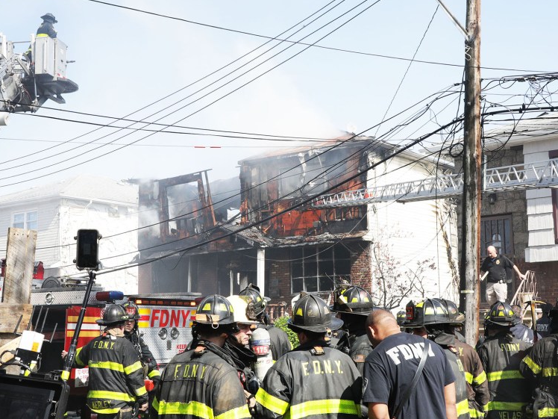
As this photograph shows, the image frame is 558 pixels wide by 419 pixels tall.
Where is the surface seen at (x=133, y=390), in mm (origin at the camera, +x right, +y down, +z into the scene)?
(-1678, 2092, 7474)

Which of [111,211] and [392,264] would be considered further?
[111,211]

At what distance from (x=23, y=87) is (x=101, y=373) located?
20.5m

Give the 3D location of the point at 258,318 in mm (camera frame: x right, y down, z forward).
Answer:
(-226, 1205, 7090)

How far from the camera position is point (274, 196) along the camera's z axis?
2580cm

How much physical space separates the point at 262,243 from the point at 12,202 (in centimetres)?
1712

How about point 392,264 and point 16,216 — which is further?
point 16,216

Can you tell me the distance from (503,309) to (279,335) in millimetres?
2577

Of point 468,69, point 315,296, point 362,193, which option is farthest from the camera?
point 362,193

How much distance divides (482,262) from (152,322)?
960 centimetres

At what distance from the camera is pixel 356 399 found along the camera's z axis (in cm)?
415

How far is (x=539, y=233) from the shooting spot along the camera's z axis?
20.8 meters

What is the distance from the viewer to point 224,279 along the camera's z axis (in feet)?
90.4

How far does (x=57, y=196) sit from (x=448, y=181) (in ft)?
69.7

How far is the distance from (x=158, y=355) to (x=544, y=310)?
7.12 metres

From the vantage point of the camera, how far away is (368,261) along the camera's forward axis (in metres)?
23.3

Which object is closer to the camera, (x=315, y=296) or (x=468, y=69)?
(x=315, y=296)

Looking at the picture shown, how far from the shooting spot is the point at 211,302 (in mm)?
4431

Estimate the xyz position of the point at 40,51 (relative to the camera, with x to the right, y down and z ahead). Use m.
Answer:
(-9.19, -6.10, 25.40)

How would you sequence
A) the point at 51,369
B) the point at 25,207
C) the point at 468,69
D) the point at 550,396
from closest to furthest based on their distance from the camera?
the point at 550,396, the point at 468,69, the point at 51,369, the point at 25,207

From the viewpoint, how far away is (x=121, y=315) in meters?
7.89

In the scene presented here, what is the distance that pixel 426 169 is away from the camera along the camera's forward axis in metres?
24.8

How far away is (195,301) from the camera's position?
1321 cm
